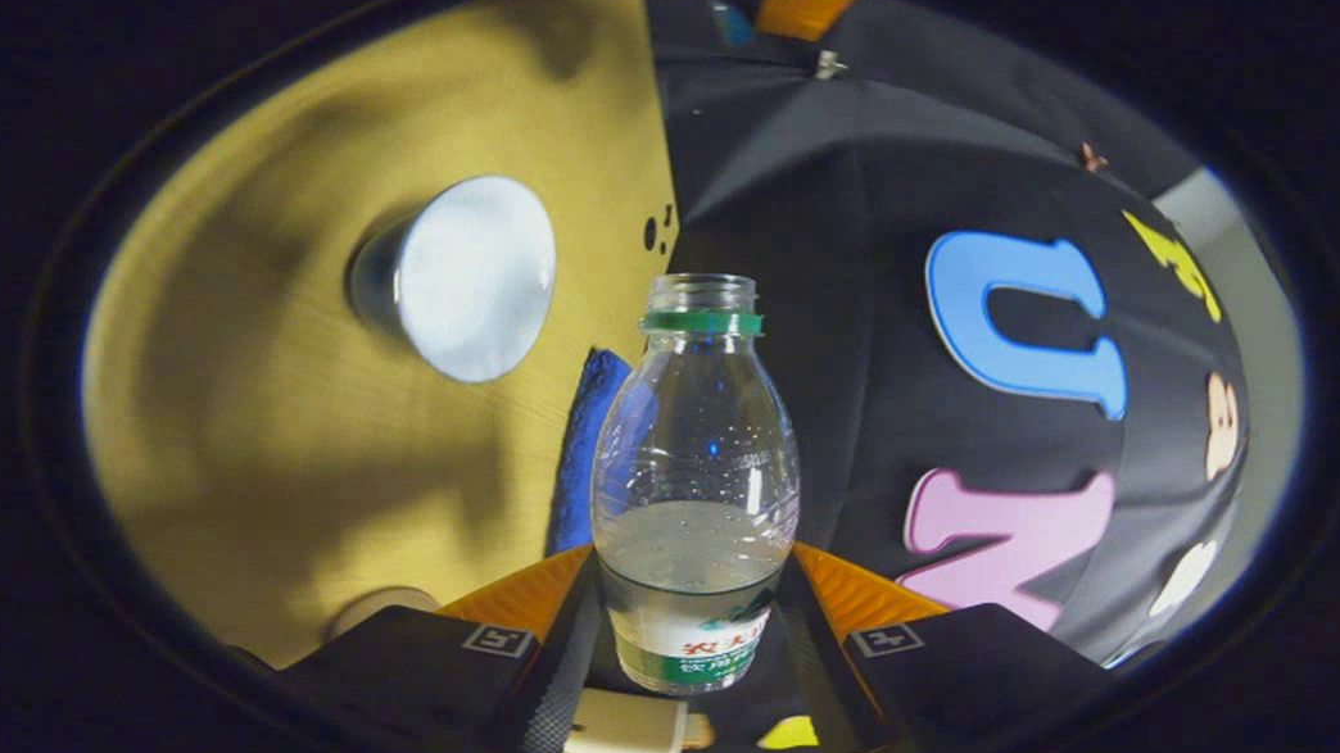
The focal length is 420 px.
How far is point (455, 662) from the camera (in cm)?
6.2
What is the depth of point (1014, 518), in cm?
41.4
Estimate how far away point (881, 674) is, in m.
0.062
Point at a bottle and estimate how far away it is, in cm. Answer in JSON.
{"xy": [697, 448], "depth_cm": 10.5}
